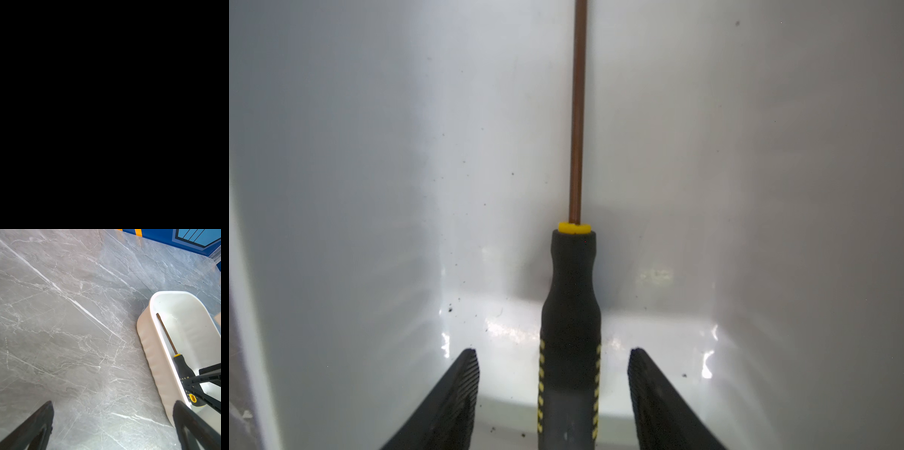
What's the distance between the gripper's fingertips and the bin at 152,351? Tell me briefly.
That's about 14.2 cm.
